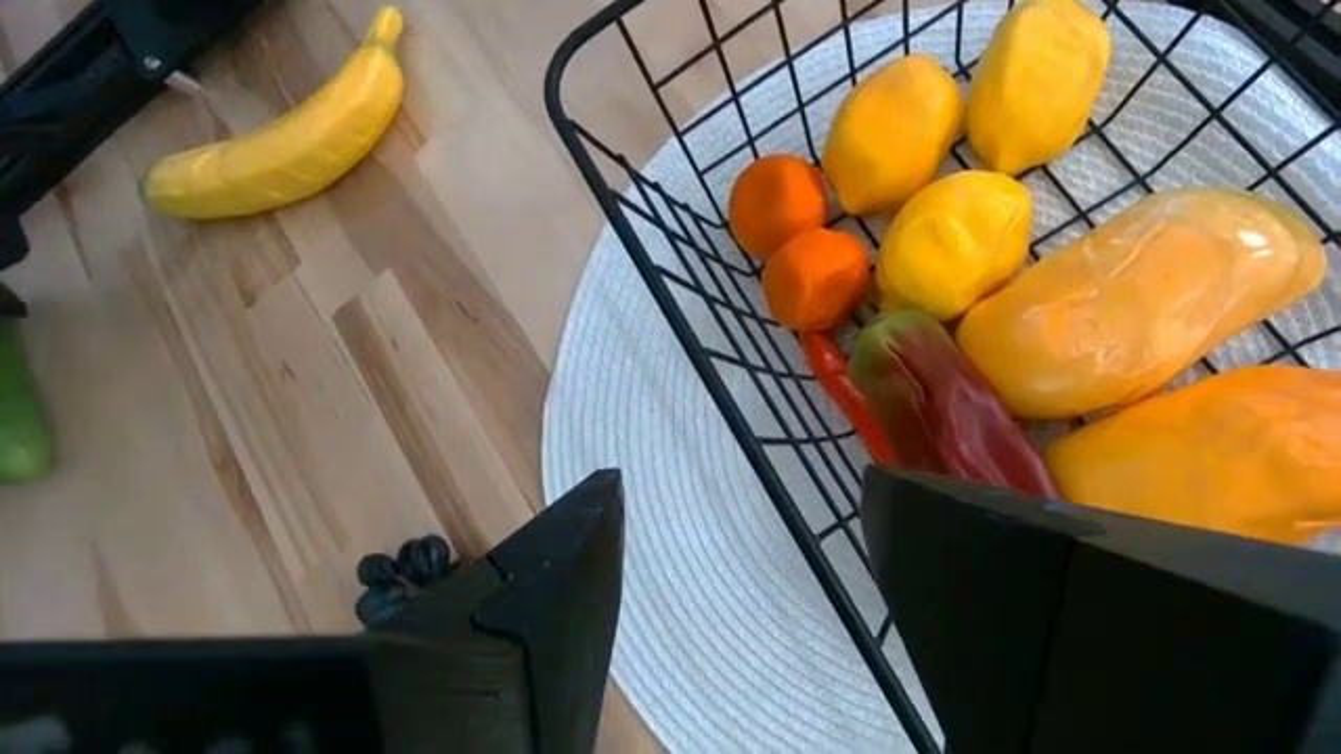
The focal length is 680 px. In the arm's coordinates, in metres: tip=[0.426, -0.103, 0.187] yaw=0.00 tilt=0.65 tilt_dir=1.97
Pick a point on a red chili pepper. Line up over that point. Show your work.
Red chili pepper: pixel (956, 436)
Where the gripper would land: (799, 510)
Offset right in the image ≈ 0.046 m
Offset up in the image ≈ 0.028 m
Image right, in the arm's axes = (cos(yaw), sin(yaw)) = (cos(0.00), sin(0.00)) = (1.000, 0.000)
Image up, in the arm's axes = (-sin(yaw), cos(yaw)) = (0.000, 1.000)
Move = offset right * image right + offset up * image up = 0.046 * (1.000, 0.000) + 0.028 * (0.000, 1.000) = (0.046, 0.028) m
New position = tip + move = (0.426, -0.103) + (0.046, 0.028) = (0.472, -0.075) m
Length of the move = sqrt(0.046^2 + 0.028^2) = 0.054 m
Lined up before the move (within 0.02 m)? 0.054 >= 0.02, so no
